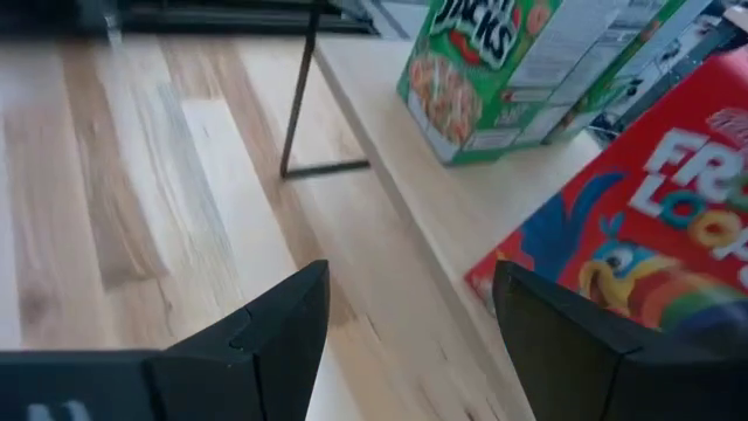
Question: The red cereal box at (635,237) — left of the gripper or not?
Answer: No.

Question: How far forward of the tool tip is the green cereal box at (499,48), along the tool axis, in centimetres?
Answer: Roughly 9.6 centimetres.

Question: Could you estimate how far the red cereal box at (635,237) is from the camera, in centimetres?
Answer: Roughly 11.3 centimetres.

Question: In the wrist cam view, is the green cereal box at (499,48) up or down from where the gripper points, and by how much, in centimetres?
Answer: Up by 6.6 centimetres.

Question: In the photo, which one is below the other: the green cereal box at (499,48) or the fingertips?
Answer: The fingertips.

